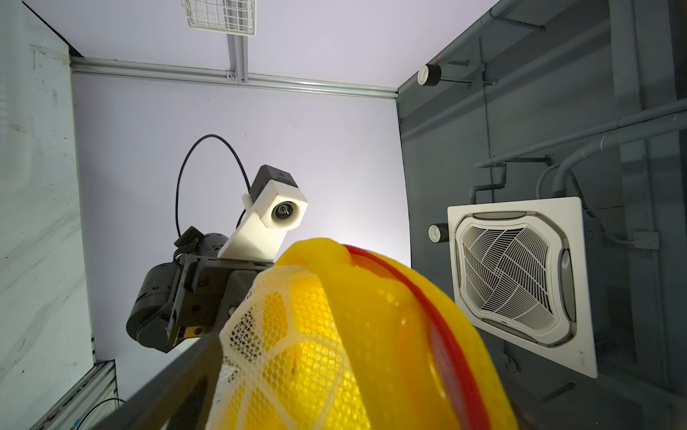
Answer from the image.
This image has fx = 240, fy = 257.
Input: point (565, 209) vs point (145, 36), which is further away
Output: Point (565, 209).
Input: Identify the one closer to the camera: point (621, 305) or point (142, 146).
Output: Point (142, 146).
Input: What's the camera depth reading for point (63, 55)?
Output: ~0.546 metres.
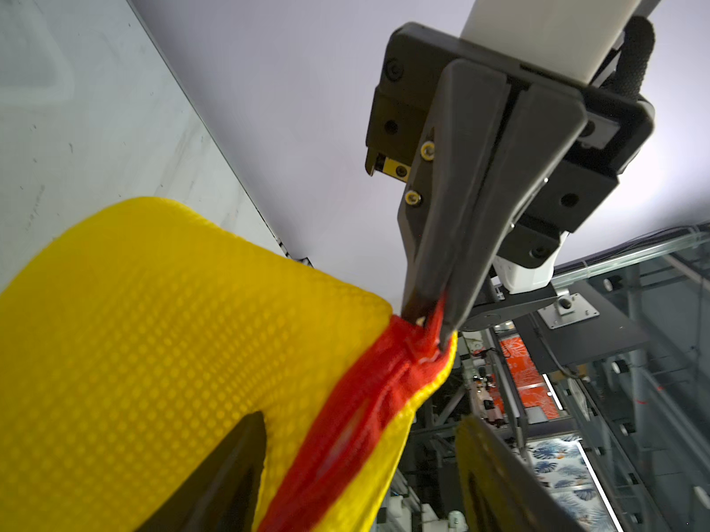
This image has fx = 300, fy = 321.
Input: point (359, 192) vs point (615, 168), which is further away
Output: Point (359, 192).
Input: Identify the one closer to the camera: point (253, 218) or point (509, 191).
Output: Point (509, 191).
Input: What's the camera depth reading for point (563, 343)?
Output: ~0.694 metres.
